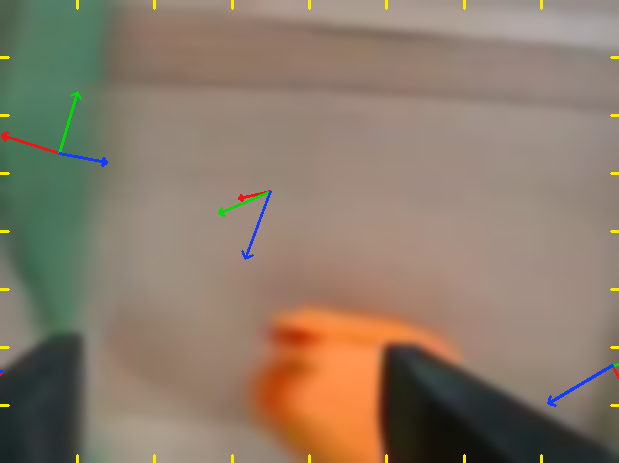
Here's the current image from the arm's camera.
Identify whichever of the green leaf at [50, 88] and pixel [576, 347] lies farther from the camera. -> Pixel [576, 347].
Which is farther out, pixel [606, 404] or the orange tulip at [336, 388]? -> Pixel [606, 404].
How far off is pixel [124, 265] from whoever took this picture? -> 18.2 centimeters.
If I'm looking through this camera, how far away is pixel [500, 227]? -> 19.1 centimeters.
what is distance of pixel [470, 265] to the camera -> 19.4 centimeters.
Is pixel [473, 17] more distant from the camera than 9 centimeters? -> Yes.
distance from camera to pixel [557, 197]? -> 19.1 centimeters.
